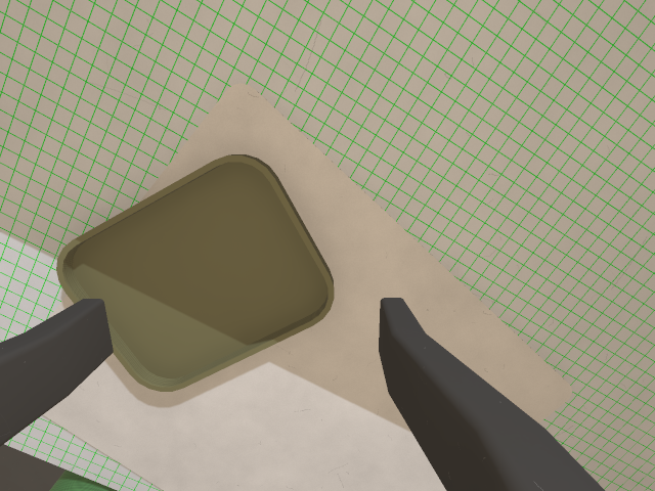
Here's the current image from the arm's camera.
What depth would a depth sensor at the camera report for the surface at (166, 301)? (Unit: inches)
In camera coordinates, the surface at (166, 301) has a depth of 9.6 inches.
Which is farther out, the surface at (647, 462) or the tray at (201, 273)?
Between the tray at (201, 273) and the surface at (647, 462), the one that lies farther from the camera is the surface at (647, 462).
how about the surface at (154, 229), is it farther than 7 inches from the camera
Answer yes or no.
Yes.
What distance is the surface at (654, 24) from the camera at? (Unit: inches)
In this image, the depth of the surface at (654, 24) is roughly 8.1 inches.
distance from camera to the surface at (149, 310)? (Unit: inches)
The distance between the camera and the surface at (149, 310) comes out to 9.7 inches.
